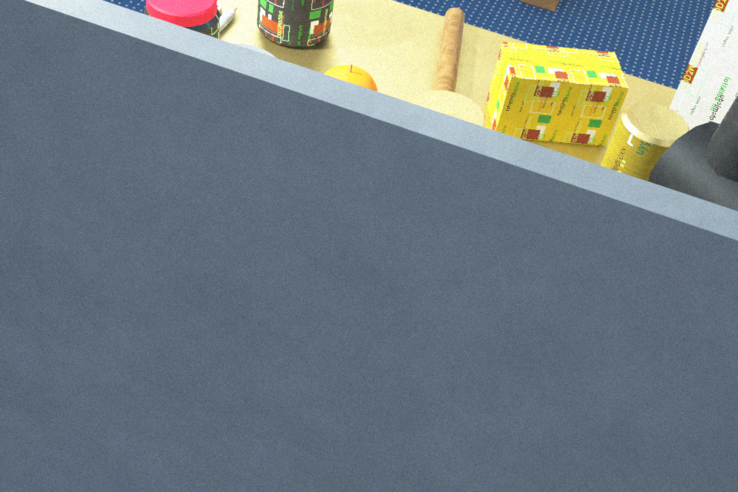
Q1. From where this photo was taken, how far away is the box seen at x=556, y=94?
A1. 98.7 centimetres

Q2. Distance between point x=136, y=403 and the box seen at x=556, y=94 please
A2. 56.0 centimetres

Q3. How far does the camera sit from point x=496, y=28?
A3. 288.9 centimetres

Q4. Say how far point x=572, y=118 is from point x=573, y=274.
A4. 60.3 centimetres

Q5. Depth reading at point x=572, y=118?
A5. 101.0 centimetres

